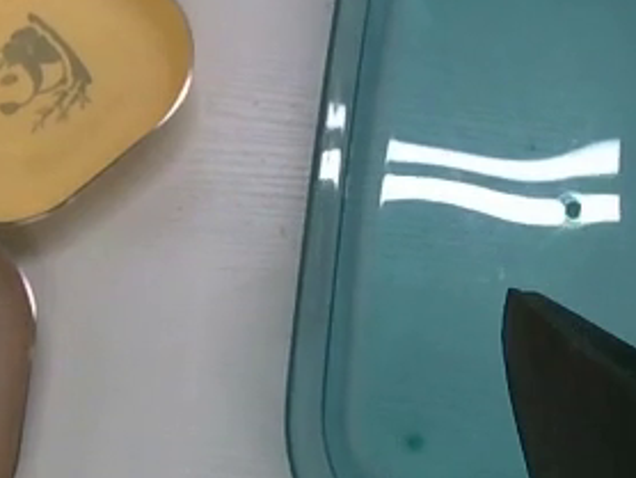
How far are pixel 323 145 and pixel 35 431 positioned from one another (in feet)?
0.60

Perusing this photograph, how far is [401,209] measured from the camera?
1.416ft

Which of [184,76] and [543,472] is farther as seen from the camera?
[184,76]

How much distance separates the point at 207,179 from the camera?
1.413ft

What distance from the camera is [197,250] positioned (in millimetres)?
423

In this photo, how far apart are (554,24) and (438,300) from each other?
154 mm

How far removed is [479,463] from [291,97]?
7.54 inches

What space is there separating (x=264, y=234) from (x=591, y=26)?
0.20 meters

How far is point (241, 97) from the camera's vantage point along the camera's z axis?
1.443 ft

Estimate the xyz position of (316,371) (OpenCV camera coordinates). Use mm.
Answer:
(-1, 49, 337)

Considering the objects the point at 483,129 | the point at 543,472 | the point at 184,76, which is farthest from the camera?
the point at 483,129

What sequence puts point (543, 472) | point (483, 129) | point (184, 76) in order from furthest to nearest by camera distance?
point (483, 129), point (184, 76), point (543, 472)

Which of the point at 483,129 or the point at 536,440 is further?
the point at 483,129

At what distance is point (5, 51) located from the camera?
0.44 metres

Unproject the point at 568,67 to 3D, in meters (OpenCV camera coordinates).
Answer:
(0.124, -0.086, 0.453)

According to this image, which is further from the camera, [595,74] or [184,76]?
[595,74]

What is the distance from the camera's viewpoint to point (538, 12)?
0.46 meters

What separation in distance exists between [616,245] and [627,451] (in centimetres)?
35.2

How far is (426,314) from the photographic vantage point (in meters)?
0.42

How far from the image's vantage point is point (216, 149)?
1.423 ft

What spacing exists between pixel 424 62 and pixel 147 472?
0.768ft

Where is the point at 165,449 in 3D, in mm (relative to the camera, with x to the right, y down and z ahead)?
(-68, 93, 404)

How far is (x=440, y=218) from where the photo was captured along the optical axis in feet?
1.42
